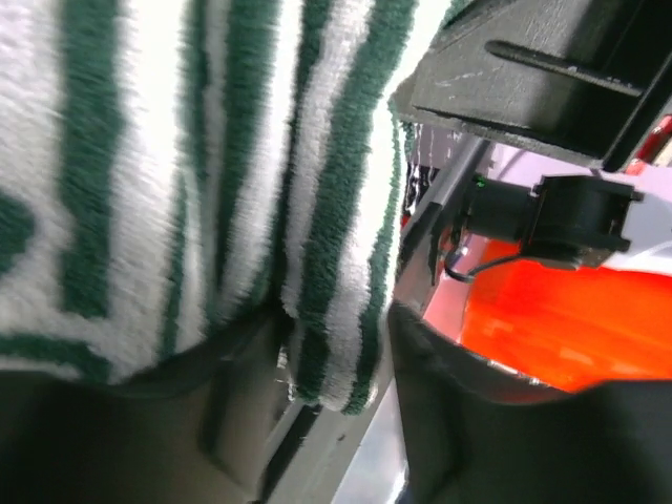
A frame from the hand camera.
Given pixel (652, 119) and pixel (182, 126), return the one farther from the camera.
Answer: pixel (652, 119)
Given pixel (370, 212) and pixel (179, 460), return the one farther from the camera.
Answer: pixel (370, 212)
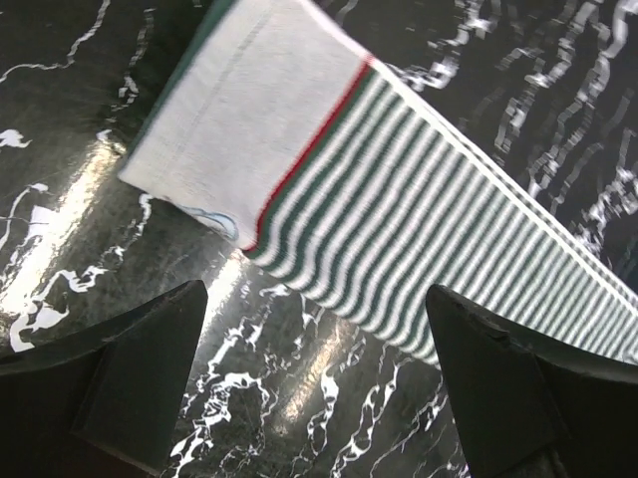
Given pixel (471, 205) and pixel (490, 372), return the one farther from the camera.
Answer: pixel (471, 205)
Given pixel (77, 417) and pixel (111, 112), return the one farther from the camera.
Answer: pixel (111, 112)
